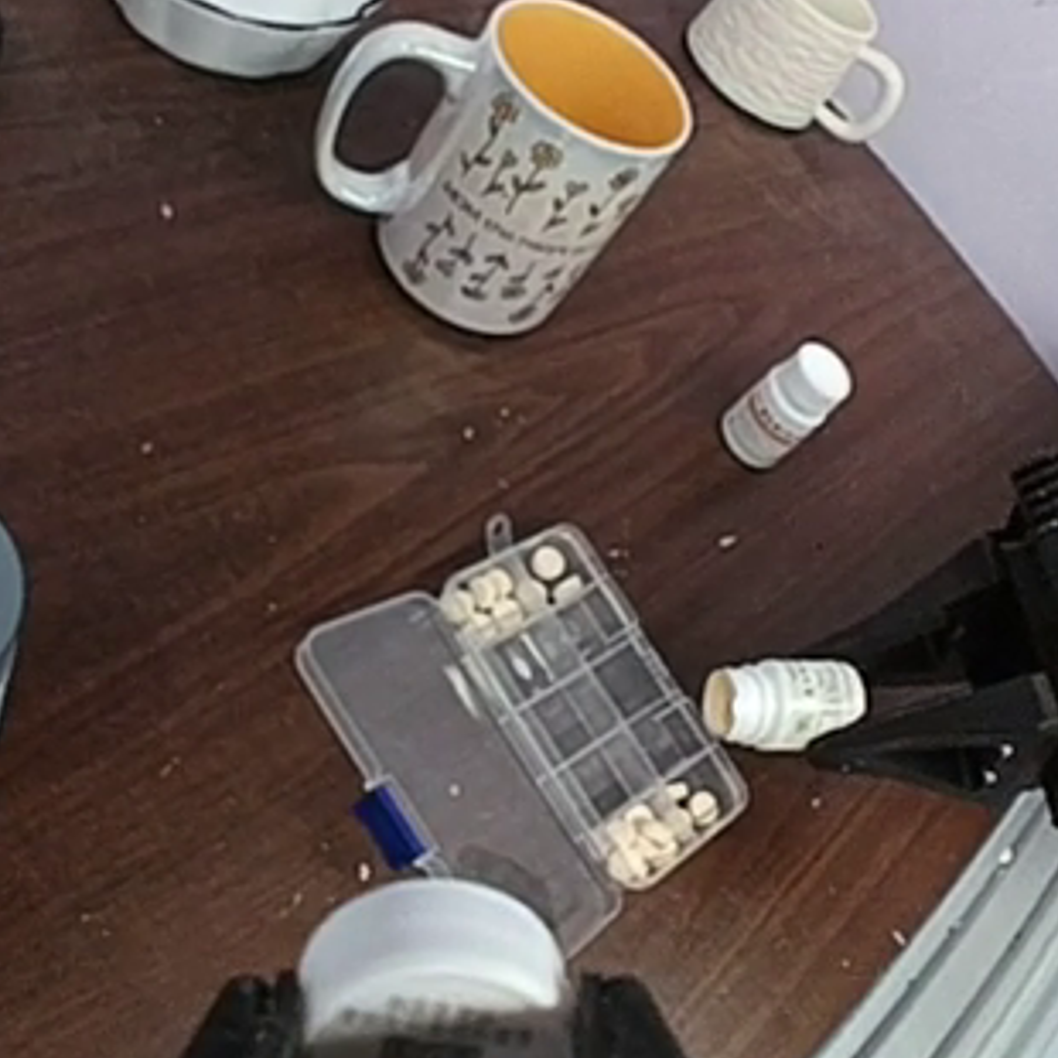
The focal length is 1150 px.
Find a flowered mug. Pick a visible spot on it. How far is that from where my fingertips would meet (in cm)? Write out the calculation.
Where the fingertips would meet: at (432, 1034), depth ≈ 9.3 cm
Flowered mug: at (469, 261), depth ≈ 44.6 cm
Ahead = object depth − fingertip depth = 44.6 − 9.3 = 35.3 cm
Right of the fingertips ≈ 1.8 cm
Down from the fingertips ≈ -12.3 cm
Distance = √(ahead² + right² + down²) = √(35.3² + 1.8² + (-12.3)²) = 37.4 cm
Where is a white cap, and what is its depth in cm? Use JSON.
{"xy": [431, 977], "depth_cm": 8.4}
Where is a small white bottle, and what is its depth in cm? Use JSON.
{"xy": [803, 387], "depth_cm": 47.5}
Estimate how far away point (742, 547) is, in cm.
48.4
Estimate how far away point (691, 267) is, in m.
0.57
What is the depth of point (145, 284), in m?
0.43
